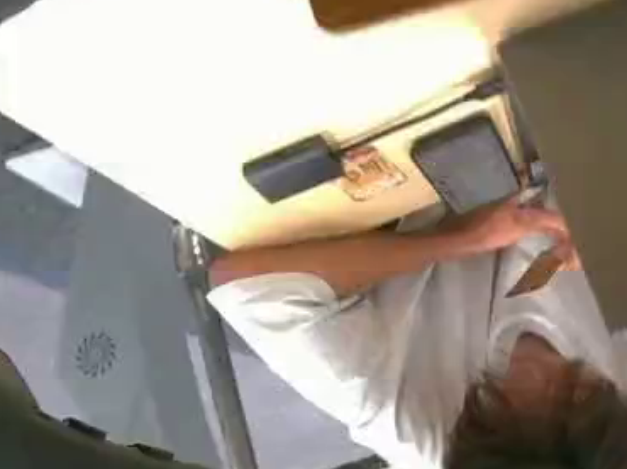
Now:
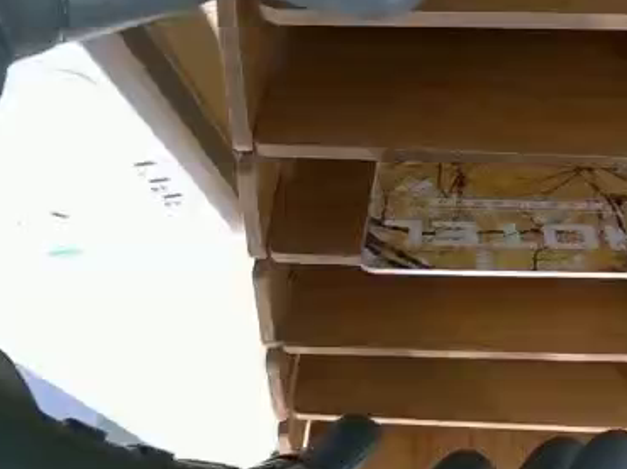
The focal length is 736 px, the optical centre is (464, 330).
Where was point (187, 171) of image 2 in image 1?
out of view
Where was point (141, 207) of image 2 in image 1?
out of view
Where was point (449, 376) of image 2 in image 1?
out of view
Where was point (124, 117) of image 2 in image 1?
out of view
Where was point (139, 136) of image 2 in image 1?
out of view
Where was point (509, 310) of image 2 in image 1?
out of view
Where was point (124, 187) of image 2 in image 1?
out of view
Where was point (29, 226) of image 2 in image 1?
out of view
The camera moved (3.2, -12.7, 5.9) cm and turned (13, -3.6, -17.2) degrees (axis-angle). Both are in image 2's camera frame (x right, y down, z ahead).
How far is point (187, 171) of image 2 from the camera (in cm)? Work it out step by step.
Same point in image 1: out of view, so can't triangulate
Depth by eye ~ 22.9 cm
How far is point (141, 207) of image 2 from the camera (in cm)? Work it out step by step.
Same point in image 1: out of view, so can't triangulate
Depth by eye ~ 24.9 cm
